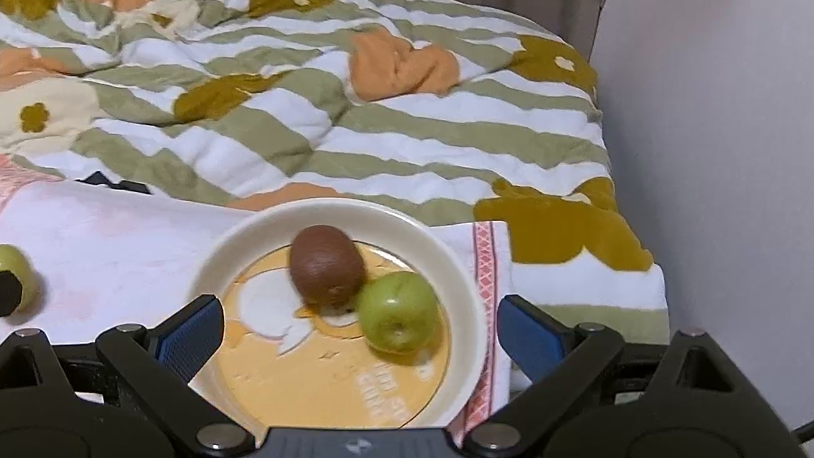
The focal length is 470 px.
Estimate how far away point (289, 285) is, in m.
0.34
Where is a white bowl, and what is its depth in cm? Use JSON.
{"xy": [373, 224], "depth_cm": 35.7}
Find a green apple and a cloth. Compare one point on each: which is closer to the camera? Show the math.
Green apple: at (397, 306), depth ≈ 27.7 cm
Cloth: at (112, 255), depth ≈ 34.9 cm
Depths: 27.7 < 34.9
Answer: green apple
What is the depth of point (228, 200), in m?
0.64
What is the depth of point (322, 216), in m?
0.36
